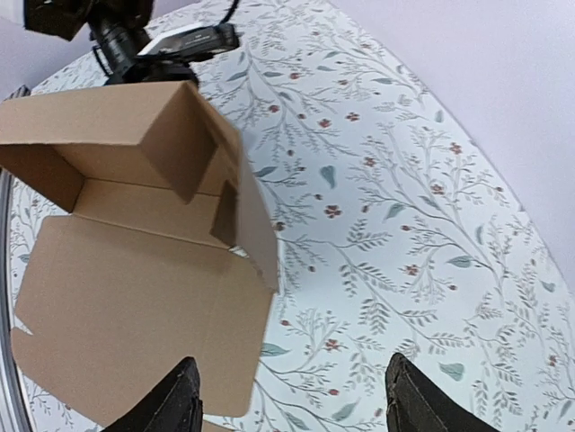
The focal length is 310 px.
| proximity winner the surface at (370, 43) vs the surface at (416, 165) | The surface at (416, 165) |
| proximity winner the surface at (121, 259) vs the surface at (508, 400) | The surface at (508, 400) |
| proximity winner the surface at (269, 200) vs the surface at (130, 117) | The surface at (130, 117) |
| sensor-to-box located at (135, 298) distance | 12.2 inches |
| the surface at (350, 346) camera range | 10.9 inches |
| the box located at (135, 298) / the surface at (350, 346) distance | 9.4 inches |
